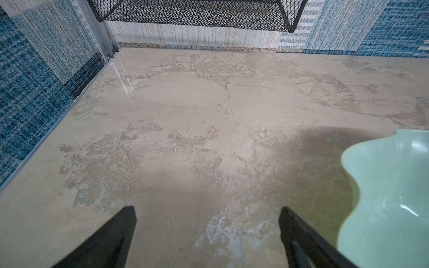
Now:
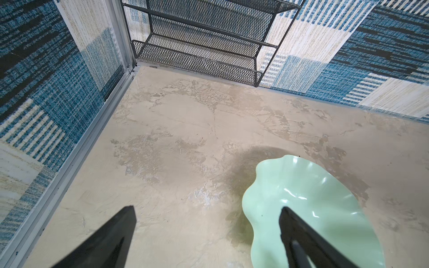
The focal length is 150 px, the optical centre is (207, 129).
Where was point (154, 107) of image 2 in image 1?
[136, 91]
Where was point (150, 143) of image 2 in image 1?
[124, 144]
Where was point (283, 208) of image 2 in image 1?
on the gripper
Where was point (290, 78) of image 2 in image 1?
[333, 31]
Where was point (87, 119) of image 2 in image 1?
[43, 123]
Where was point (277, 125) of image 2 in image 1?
[333, 94]
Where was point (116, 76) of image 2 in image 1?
[91, 66]
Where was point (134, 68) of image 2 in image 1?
[114, 54]
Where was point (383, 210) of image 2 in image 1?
out of view
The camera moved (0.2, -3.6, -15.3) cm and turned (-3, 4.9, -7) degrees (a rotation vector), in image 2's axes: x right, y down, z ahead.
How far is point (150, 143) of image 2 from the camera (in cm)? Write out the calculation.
In image 1: (124, 144)
Lens distortion: small
With the camera's turn undone = (124, 144) rotated by (3, -4.9, 7) degrees = (106, 125)
Shift in x = 106 - 150 = -44 px
Pixels from centre = 106 - 207 = -101 px
Depth = (focal length · move right - pixels from centre · move ahead) / shift = (150 · 0.2 - (-101) · (-15.3)) / (-44) = (30 - 1545.3) / (-44) = -1515.3 / (-44) = 34.4 cm
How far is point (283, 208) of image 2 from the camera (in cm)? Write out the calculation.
In image 1: it moves with the camera, so can't triangulate
Estimated depth ≈ 9.3 cm
